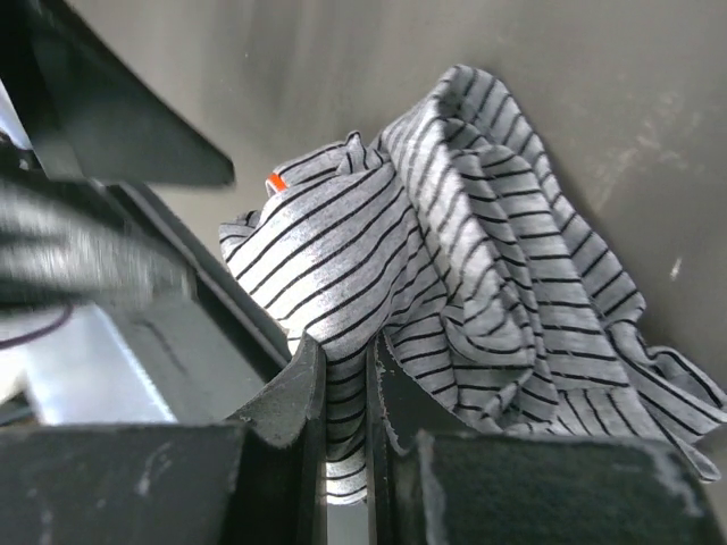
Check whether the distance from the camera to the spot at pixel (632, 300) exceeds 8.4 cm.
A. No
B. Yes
B
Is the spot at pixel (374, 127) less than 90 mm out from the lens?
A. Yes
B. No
B
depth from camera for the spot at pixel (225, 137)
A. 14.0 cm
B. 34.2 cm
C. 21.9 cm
C
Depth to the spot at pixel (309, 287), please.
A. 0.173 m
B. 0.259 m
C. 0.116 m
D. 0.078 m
C
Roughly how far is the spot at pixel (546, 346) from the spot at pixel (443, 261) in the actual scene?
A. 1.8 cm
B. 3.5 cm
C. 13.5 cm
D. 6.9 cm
B
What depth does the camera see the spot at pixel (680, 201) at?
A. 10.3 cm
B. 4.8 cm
A
